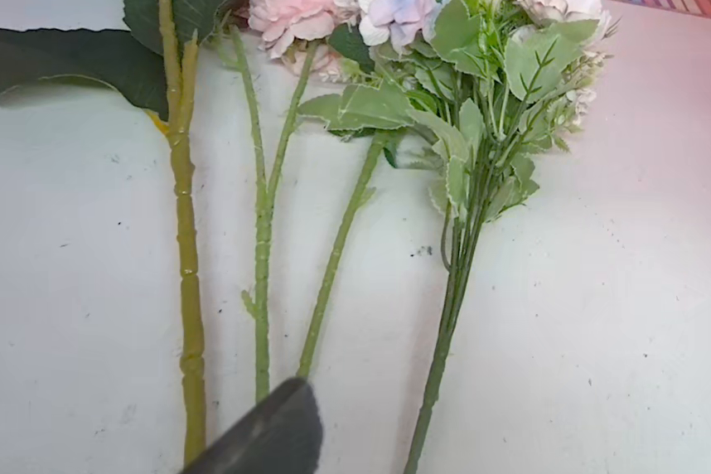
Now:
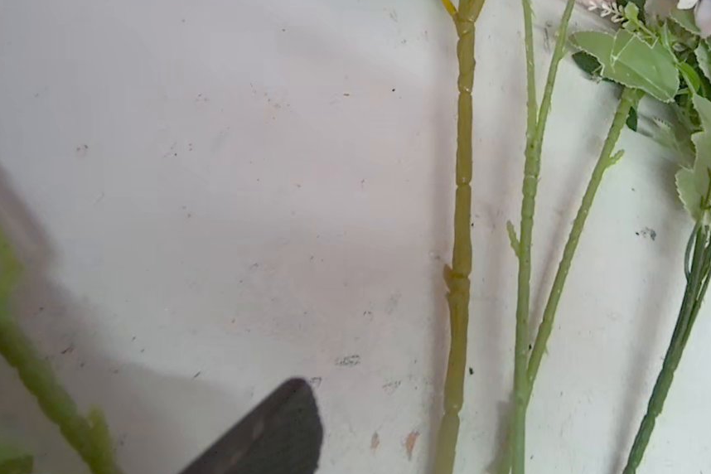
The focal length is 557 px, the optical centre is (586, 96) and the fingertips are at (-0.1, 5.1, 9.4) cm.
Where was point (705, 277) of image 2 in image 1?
[466, 262]
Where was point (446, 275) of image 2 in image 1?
[181, 363]
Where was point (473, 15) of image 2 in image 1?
[184, 126]
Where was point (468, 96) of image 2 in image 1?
[187, 197]
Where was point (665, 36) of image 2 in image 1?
[389, 75]
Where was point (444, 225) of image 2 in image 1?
[178, 319]
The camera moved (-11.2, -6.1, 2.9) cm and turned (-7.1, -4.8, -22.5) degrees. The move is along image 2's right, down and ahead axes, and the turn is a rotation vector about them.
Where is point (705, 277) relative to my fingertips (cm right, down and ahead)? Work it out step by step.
In image 1: (466, 262)
Lens distortion: small
Without the rotation = (466, 262) rotated by (7.1, 4.8, 22.5) degrees = (476, 142)
Parallax in x = 476 − 705 = -229 px
Pixels from centre = 476 − 586 = -110 px
Depth = (focal length × move right − pixels from centre × move ahead) ÷ parallax = (557 × (-11.2) − (-110) × 2.9) ÷ (-229) = (-6238.4 − (-319)) ÷ (-229) = -5919.4 ÷ (-229) = 25.8 cm
Right of the camera ≈ 5.5 cm
Down from the camera ≈ 7.8 cm
Offset = (right, down, depth) − fingertips = (5.5, 7.8, 25.8) − (-0.1, 5.1, 9.4) = (5.6, 2.7, 16.4) cm
Would closing now pinch that exact spot? no
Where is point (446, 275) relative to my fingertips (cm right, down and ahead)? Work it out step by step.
In image 1: (181, 363)
Lens distortion: small
Without the rotation = (181, 363) rotated by (7.1, 4.8, 22.5) degrees = (208, 124)
Parallax in x = 208 − 446 = -238 px
Pixels from centre = 208 − 586 = -378 px
Depth = (focal length × move right − pixels from centre × move ahead) ÷ parallax = (557 × (-11.2) − (-378) × 2.9) ÷ (-238) = (-6238.4 − (-1096.2)) ÷ (-238) = -5142.2 ÷ (-238) = 21.6 cm
Right of the camera ≈ -5.5 cm
Down from the camera ≈ 6.5 cm
Offset = (right, down, depth) − fingertips = (-5.5, 6.5, 21.6) − (-0.1, 5.1, 9.4) = (-5.4, 1.4, 12.2) cm
Would closing now pinch that exact spot? no
